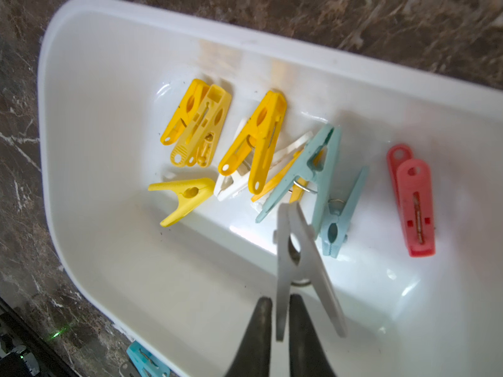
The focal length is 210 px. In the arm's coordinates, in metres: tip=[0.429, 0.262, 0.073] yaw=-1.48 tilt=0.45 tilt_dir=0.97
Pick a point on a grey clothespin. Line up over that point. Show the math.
Grey clothespin: at (283, 268)
Where the gripper would land: (280, 307)
Error right in the picture ≈ 0.003 m
Error up in the picture ≈ 0.022 m
Picture right, in the arm's axes = (cos(yaw), sin(yaw)) = (cos(-1.48), sin(-1.48)) = (0.091, -0.996)
Picture up, in the arm's axes = (-sin(yaw), cos(yaw)) = (0.996, 0.091)
Move = error right * picture right + error up * picture up = 0.003 * (0.091, -0.996) + 0.022 * (0.996, 0.091) = (0.022, -0.001) m
Goal = tip + move = (0.429, 0.262) + (0.022, -0.001) = (0.451, 0.261) m
Length of the move = sqrt(0.022^2 + (-0.001)^2) = 0.022 m
Lined up before moving (within 0.02 m)? 0.022 >= 0.02, so no
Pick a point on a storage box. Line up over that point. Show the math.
Storage box: at (142, 277)
Where the gripper would land: (280, 307)
Error right in the picture ≈ -0.118 m
Error up in the picture ≈ -0.024 m (measured parallel to the ground, though from here the point appears above the landing spot)
Picture right, in the arm's axes = (cos(yaw), sin(yaw)) = (cos(-1.48), sin(-1.48)) = (0.091, -0.996)
Picture up, in the arm's axes = (-sin(yaw), cos(yaw)) = (0.996, 0.091)
Move = error right * picture right + error up * picture up = -0.118 * (0.091, -0.996) + (-0.024) * (0.996, 0.091) = (-0.035, 0.115) m
Goal = tip + move = (0.429, 0.262) + (-0.035, 0.115) = (0.394, 0.377) m
Length of the move = sqrt((-0.035)^2 + 0.115^2) = 0.120 m
Lined up before moving (within 0.02 m)? 0.120 >= 0.02, so no
